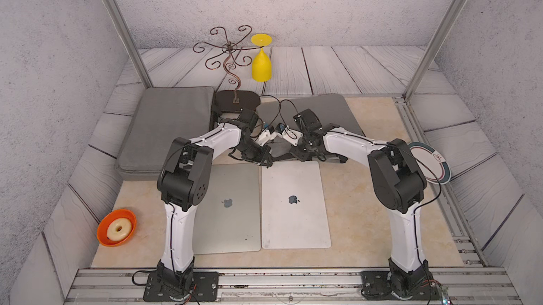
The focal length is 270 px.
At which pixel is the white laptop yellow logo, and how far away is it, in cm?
(294, 214), 87.0 cm
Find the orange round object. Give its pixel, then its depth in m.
(116, 226), 0.822 m
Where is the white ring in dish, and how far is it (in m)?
(114, 235), 0.809 m
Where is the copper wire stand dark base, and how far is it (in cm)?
(236, 100), 119.2 cm
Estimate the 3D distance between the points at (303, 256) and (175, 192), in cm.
46.7
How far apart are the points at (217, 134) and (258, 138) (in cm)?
27.0
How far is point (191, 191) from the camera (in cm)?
55.0
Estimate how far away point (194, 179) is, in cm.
55.2
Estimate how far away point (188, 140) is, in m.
0.60
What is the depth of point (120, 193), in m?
0.94
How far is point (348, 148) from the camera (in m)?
0.65
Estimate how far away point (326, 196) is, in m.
0.92
